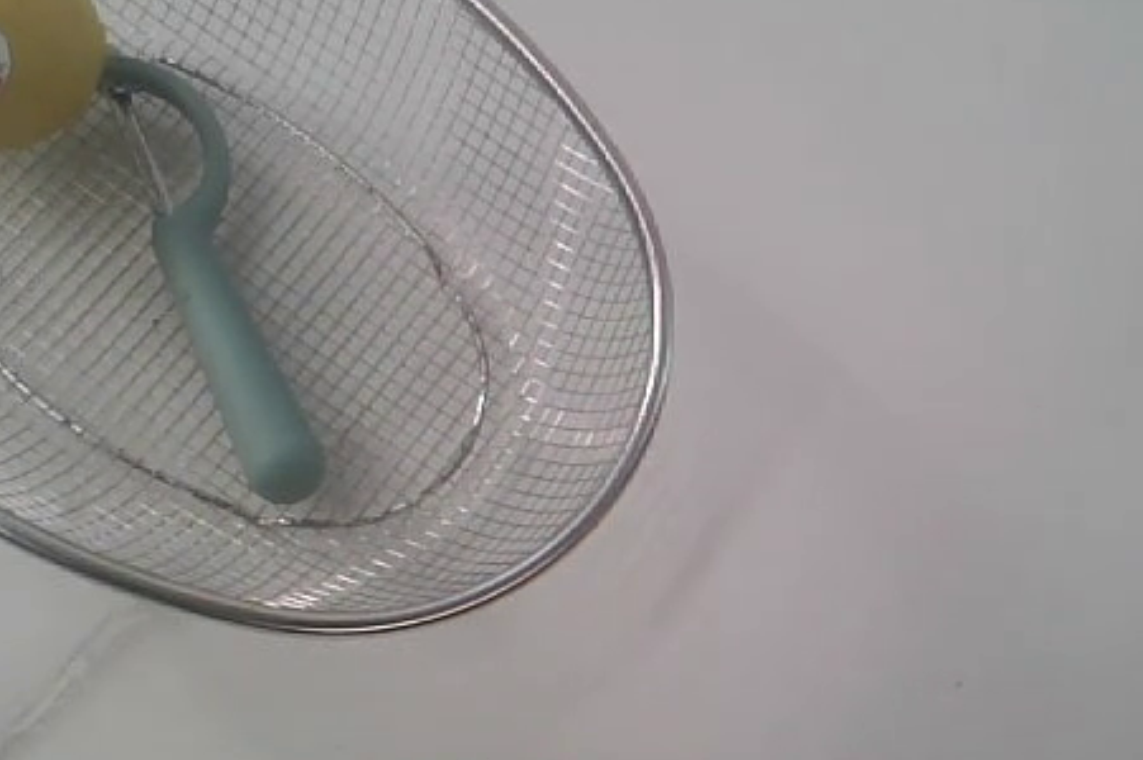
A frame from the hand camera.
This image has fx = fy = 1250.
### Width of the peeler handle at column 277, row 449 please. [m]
~0.019 meters

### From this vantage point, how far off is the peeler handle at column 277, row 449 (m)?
~0.375 meters

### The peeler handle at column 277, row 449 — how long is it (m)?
~0.100 meters

